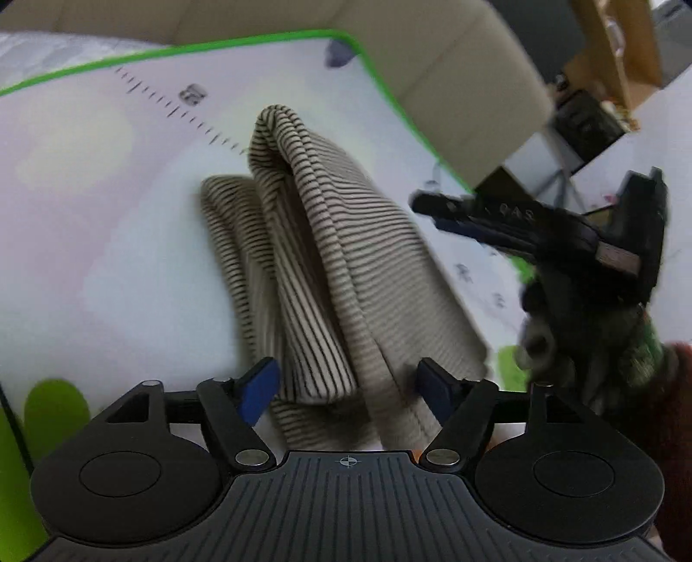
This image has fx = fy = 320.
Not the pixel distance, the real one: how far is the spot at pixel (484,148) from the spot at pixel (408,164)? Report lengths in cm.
approximately 26.7 centimeters
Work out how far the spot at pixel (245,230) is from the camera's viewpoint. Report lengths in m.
approximately 0.163 meters
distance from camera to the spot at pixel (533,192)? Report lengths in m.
approximately 0.945 meters
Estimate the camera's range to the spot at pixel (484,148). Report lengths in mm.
approximately 623 millimeters
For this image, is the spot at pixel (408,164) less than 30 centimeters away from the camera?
nope
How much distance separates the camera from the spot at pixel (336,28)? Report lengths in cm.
approximately 34.9 centimeters
